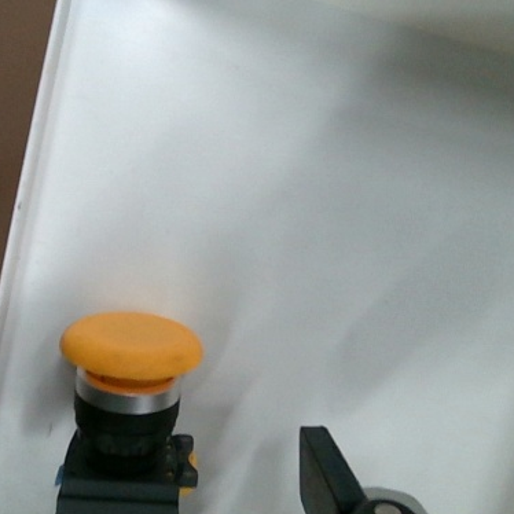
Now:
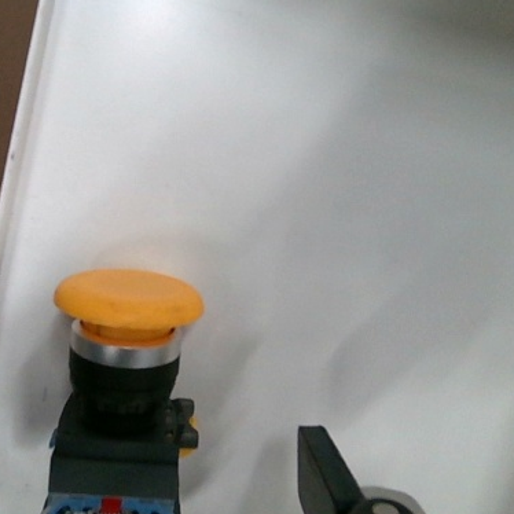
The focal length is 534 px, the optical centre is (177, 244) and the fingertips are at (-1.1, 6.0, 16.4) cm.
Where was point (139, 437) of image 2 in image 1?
[140, 477]
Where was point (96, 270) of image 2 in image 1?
[100, 313]
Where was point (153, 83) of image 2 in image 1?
[153, 133]
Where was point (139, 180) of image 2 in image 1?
[140, 226]
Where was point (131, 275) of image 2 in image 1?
[133, 320]
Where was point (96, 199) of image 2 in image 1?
[100, 245]
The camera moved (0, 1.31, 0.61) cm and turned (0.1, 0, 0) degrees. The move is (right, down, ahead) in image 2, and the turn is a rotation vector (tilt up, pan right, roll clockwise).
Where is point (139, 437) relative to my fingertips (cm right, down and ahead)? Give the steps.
Match in image 1: (140, 477)
Lens distortion: small
Without the rotation = (140, 477) rotated by (-0.1, 0, 0) degrees = (140, 478)
Parallax in y = 478 - 437 = 41 px
Pixels from centre = 478 - 244 = 234 px
Depth = (focal length × move down - pixels from centre × move ahead) / parallax = (534 × 1.31 - 234 × 0.61) / 41 = (699.54 - 142.74) / 41 = 556.8 / 41 = 13.6 cm
Right of the camera = (x - centre x) × depth / focal length = (139 - 177) × 13.6 / 534 = -1.0 cm
Down from the camera = (y - centre y) × depth / focal length = (437 - 244) × 13.6 / 534 = 4.9 cm
From the fingertips = (right, down, depth) - fingertips = (-1.0, 4.9, 13.6) - (-1.1, 6.0, 16.4) = (0.1, -1.1, -2.8) cm
Between the fingers? maybe
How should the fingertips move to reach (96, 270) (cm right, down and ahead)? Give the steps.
Match in image 1: (100, 313)
Lens distortion: small
Without the rotation = (100, 313) rotated by (-0.1, 0, 0) degrees = (100, 314)
Parallax in y = 314 - 270 = 44 px
Pixels from centre = 314 - 244 = 70 px
Depth = (focal length × move down - pixels from centre × move ahead) / parallax = (534 × 1.31 - 70 × 0.61) / 44 = (699.54 - 42.7) / 44 = 656.84 / 44 = 14.9 cm
Right of the camera = (x - centre x) × depth / focal length = (96 - 177) × 14.9 / 534 = -2.3 cm
Down from the camera = (y - centre y) × depth / focal length = (270 - 244) × 14.9 / 534 = 0.7 cm
From the fingertips = (right, down, depth) - fingertips = (-2.3, 0.7, 14.9) - (-1.1, 6.0, 16.4) = (-1.2, -5.3, -1.5) cm
Between the fingers? no
